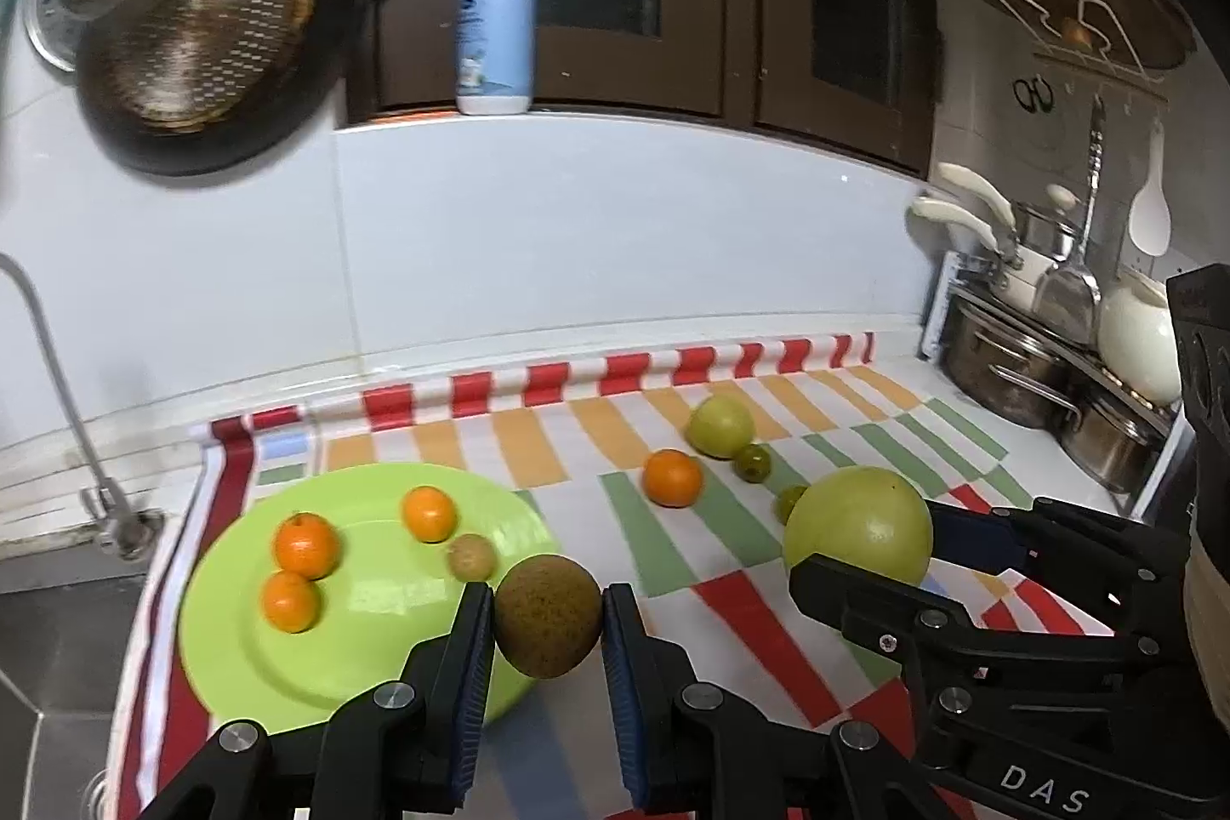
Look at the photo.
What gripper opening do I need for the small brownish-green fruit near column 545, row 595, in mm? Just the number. 23
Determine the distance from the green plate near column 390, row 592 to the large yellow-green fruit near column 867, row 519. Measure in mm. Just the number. 243
